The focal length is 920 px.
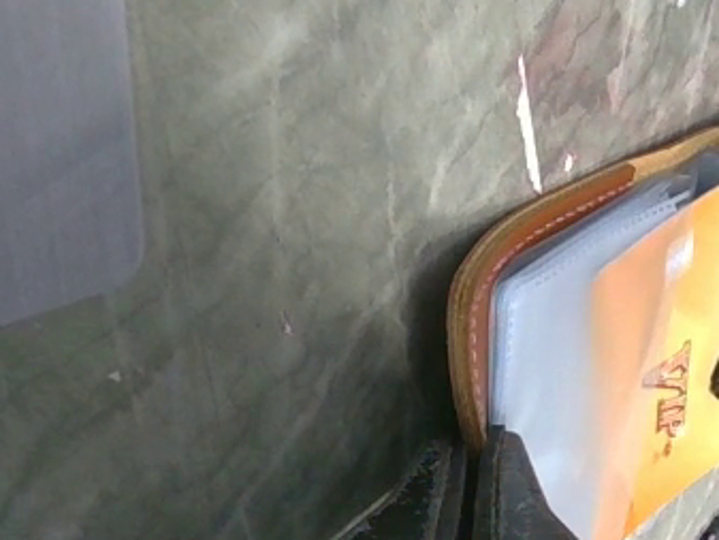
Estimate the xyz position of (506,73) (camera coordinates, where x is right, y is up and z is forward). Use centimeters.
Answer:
(2.1, 2.7, 13.0)

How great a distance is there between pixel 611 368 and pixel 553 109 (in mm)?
51

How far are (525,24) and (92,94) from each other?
0.075 meters

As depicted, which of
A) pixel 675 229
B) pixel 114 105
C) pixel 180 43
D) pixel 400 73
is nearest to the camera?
pixel 114 105

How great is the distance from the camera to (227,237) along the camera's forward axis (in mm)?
106

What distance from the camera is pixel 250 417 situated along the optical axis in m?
0.119

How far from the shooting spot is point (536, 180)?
0.476 ft

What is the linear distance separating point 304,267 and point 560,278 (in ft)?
0.154

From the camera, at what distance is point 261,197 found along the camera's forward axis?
10.7cm

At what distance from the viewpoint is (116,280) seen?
77 millimetres

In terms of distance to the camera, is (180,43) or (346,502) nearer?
(180,43)

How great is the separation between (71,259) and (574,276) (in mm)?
92

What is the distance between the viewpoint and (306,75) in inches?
4.15

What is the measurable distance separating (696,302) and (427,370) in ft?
0.217

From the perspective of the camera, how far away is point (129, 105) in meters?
0.072

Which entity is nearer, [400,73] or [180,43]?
[180,43]

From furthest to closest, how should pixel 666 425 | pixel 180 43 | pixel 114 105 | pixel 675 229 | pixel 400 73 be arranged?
pixel 666 425, pixel 675 229, pixel 400 73, pixel 180 43, pixel 114 105

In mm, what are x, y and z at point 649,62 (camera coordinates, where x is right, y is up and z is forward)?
(50, 36, 156)

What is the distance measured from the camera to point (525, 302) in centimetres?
13.8

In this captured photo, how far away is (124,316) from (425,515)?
0.038 m

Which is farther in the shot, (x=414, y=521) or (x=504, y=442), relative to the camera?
(x=504, y=442)

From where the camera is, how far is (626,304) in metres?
0.160

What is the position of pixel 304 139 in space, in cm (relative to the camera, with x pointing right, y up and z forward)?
(-0.6, 1.5, 10.8)
